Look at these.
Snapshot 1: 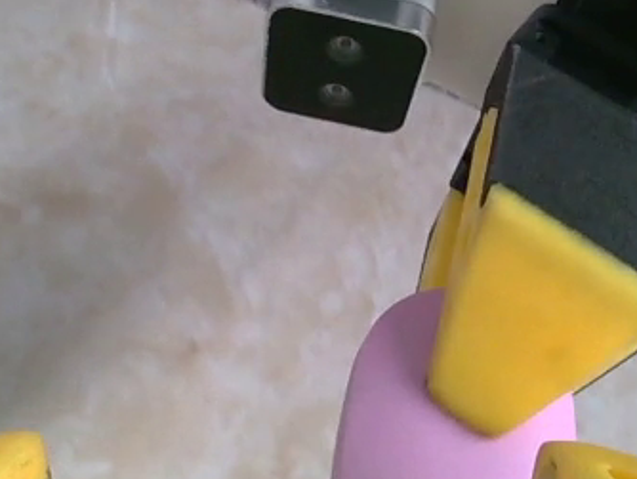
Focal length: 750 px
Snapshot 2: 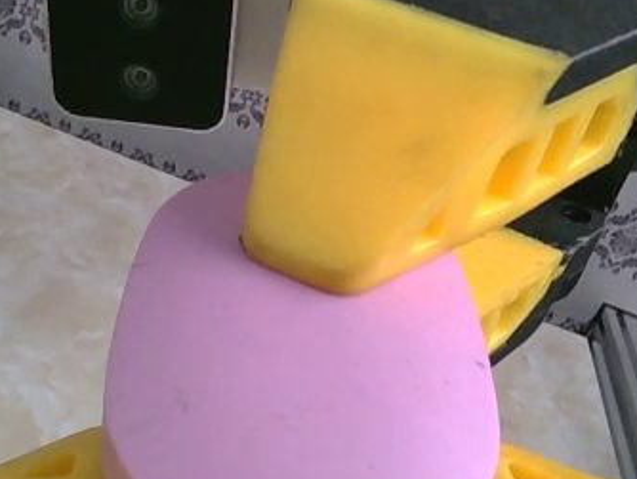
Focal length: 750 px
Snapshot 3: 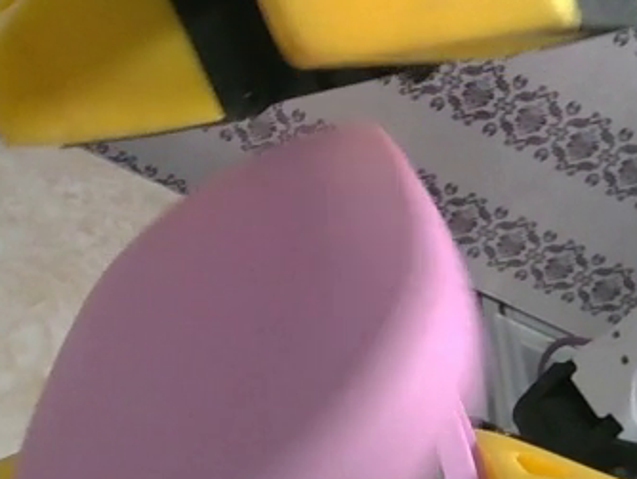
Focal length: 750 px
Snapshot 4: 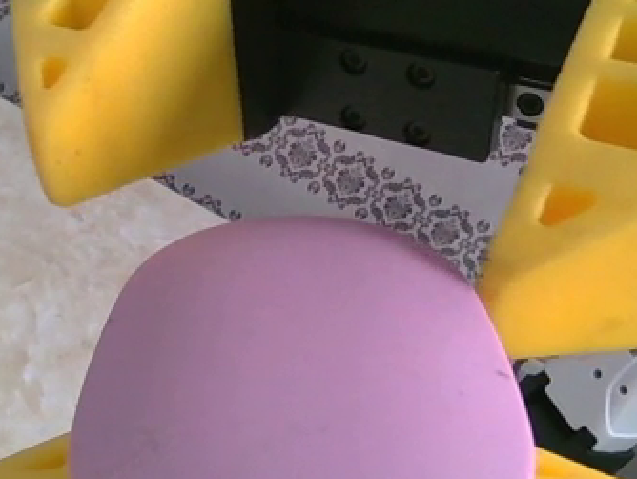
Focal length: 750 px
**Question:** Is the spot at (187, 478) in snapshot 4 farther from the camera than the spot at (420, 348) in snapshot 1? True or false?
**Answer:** false

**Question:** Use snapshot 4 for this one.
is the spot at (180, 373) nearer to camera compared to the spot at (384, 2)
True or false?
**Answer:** true

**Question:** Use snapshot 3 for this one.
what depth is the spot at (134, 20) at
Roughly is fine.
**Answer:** 16 centimeters

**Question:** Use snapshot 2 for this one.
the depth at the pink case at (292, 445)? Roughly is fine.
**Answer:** 7 centimeters

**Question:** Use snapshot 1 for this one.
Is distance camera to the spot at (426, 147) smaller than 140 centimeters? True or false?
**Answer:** true

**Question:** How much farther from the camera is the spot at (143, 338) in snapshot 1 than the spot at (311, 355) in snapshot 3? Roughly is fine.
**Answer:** 34 centimeters

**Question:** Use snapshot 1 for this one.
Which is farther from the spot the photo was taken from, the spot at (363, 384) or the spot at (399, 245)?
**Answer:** the spot at (399, 245)

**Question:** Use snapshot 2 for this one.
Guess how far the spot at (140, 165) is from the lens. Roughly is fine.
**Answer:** 69 centimeters

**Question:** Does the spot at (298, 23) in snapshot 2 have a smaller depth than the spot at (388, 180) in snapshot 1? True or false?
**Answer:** true

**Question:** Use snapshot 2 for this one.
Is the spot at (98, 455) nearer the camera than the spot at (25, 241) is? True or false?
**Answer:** true

